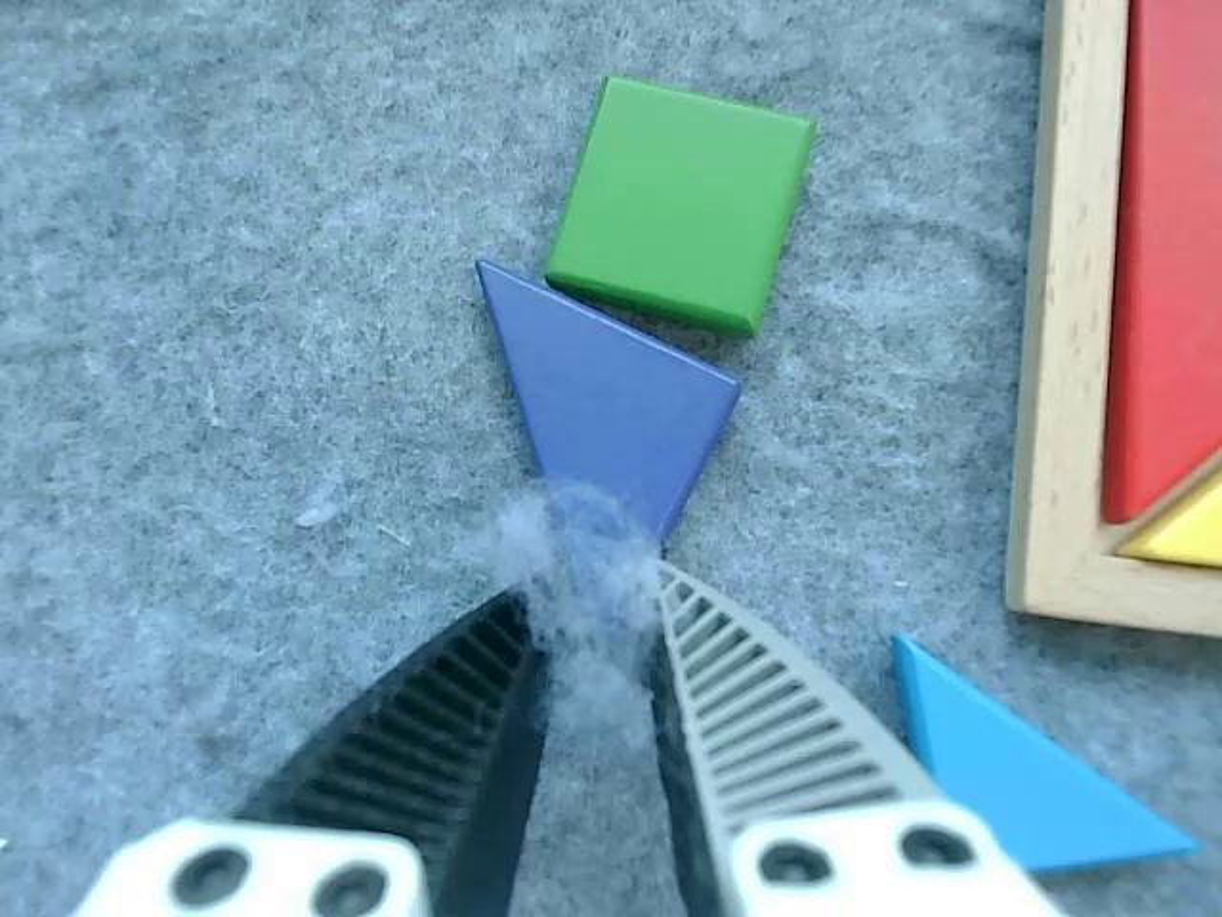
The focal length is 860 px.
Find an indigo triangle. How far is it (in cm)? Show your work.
Position in the image: (611, 402)
Edges: (538, 470), (613, 320)
Span in the image = √((613 − 538)² + (470 − 320)²) = 168 px
Actual span ≈ 2.6 cm
Distance = focal length × actual span / span in the image = 860 × 2.6 / 168 = 13.3 cm
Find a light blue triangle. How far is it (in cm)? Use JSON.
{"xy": [1022, 772], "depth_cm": 11.7}
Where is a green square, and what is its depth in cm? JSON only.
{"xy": [686, 199], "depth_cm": 13.3}
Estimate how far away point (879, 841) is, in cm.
7.3
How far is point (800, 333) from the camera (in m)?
0.138
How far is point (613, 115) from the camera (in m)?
0.136
